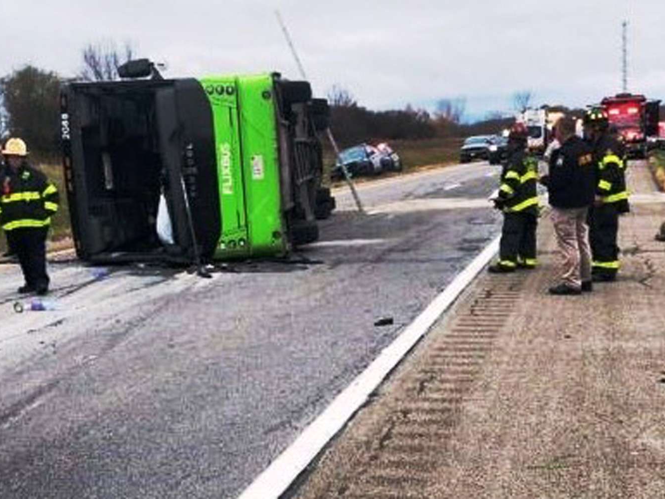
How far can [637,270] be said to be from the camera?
10.7 m

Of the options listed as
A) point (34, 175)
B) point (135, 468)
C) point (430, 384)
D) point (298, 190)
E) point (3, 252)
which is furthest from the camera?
point (3, 252)

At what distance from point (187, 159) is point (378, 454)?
25.7 ft

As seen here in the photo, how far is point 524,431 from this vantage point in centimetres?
513

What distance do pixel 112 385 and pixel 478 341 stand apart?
2.60m

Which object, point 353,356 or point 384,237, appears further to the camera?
point 384,237

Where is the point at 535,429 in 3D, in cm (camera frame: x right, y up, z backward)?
(102, -90, -516)

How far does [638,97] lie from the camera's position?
45517 mm

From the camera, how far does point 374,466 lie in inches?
185

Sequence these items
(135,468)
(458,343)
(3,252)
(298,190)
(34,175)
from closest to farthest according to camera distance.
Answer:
(135,468) → (458,343) → (34,175) → (298,190) → (3,252)

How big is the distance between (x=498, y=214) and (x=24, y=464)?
14548mm

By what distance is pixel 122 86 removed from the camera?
40.6ft

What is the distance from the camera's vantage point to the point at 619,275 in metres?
10.5

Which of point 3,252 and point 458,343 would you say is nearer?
point 458,343

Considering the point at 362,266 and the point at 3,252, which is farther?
the point at 3,252

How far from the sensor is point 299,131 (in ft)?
45.7

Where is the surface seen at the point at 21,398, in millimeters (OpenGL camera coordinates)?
(-1912, -918, -6274)

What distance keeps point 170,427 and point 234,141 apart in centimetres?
714

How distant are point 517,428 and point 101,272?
8172 millimetres

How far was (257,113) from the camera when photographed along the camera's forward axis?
12.2 metres

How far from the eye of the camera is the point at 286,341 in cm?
772

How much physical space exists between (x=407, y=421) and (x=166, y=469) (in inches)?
51.8

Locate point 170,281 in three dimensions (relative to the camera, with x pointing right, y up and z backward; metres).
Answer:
(-1.79, -0.36, -11.33)
